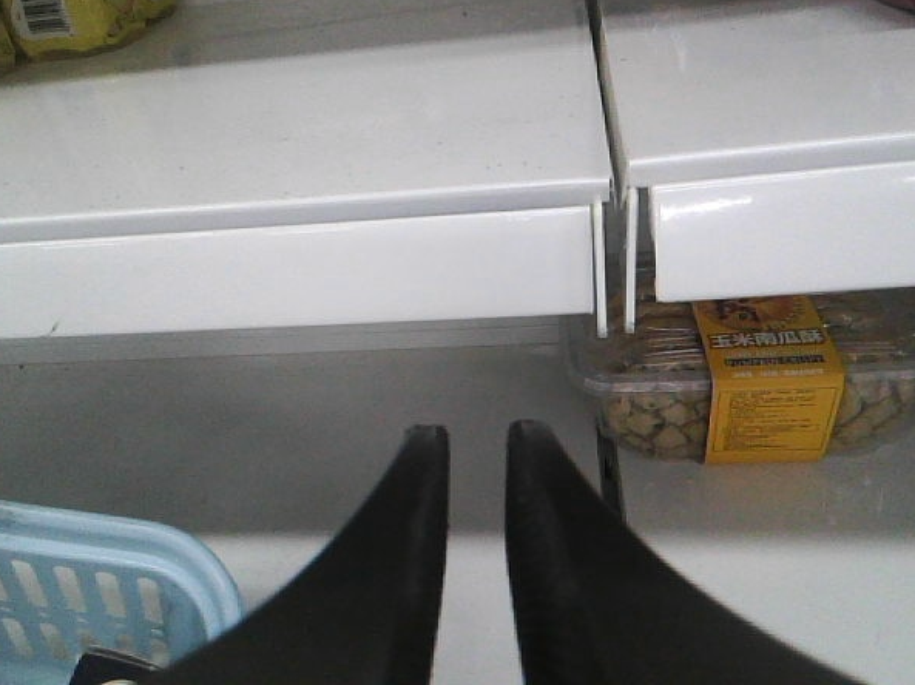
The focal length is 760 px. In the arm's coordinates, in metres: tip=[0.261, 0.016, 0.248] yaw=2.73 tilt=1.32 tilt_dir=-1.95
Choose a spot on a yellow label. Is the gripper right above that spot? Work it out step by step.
Yellow label: at (758, 384)
Spot straight below the gripper: below the image
Error right in the image ≈ 0.140 m
Error up in the image ≈ 0.244 m
Image right, in the arm's axes = (cos(yaw), sin(yaw)) = (cos(2.73), sin(2.73)) = (-0.916, 0.400)
Image up, in the arm's axes = (-sin(yaw), cos(yaw)) = (-0.400, -0.916)
Move = error right × image right + error up × image up = 0.140 × (-0.916, 0.400) + 0.244 × (-0.400, -0.916) = (-0.226, -0.168) m
Goal = tip + move = (0.261, 0.016) + (-0.226, -0.168) = (0.035, -0.152) m
Length of the move = √((-0.226)² + (-0.168)²) = 0.282 m
Lined up (within 0.02 m)? 0.282 ≥ 0.02, so no
